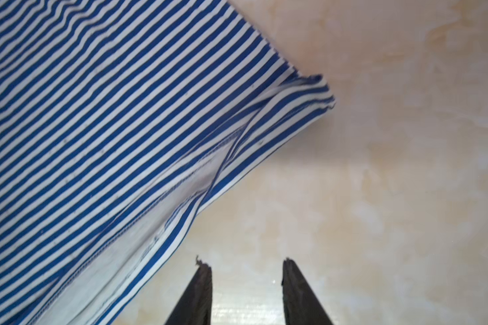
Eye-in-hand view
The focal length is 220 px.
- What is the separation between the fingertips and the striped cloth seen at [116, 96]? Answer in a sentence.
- From the end effector fingertips to the striped cloth seen at [116, 96] it is 6.8in.
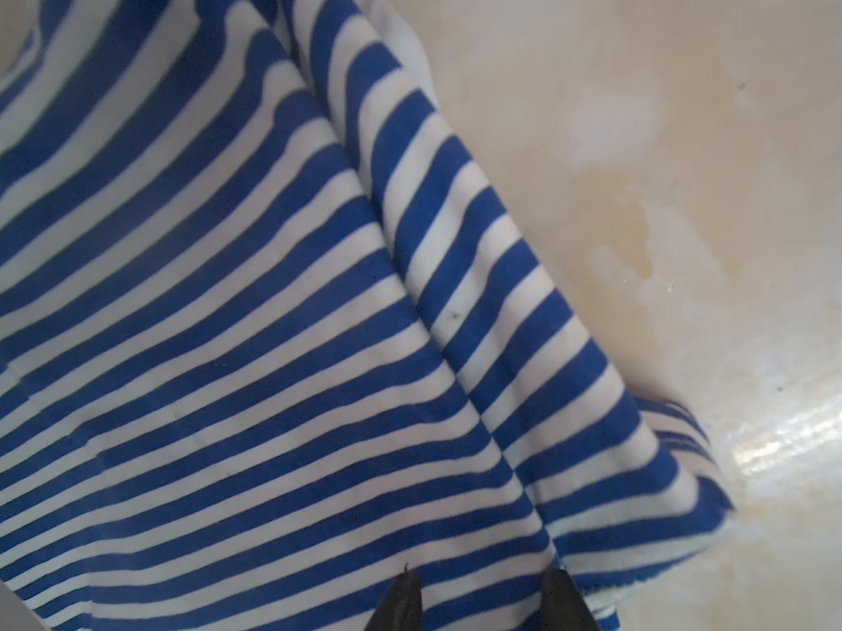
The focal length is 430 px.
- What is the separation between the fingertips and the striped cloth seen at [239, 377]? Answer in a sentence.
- From the end effector fingertips to the striped cloth seen at [239, 377] it is 2.8in.
